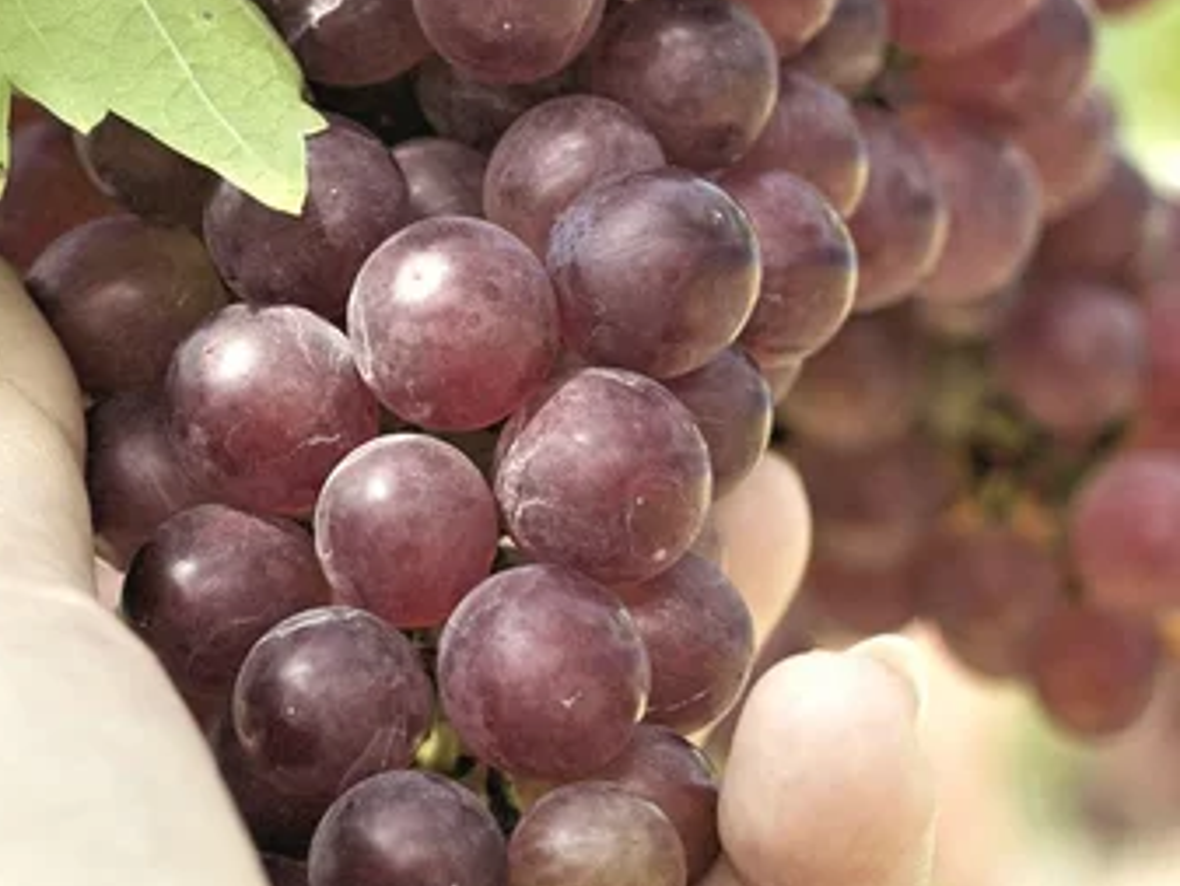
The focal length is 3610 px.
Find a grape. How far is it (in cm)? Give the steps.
Pixel: (653, 271)
Endpoints: (558, 299), (754, 243)
Size in pixels = √((754 - 558)² + (299 - 243)²) = 204 px
Physical size ≈ 1.9 cm
Distance = focal length × physical size / size in pixels = 3610 × 1.9 / 204 = 33.6 cm
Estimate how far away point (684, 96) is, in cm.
35.6
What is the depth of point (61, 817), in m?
0.300
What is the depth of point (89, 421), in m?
0.362
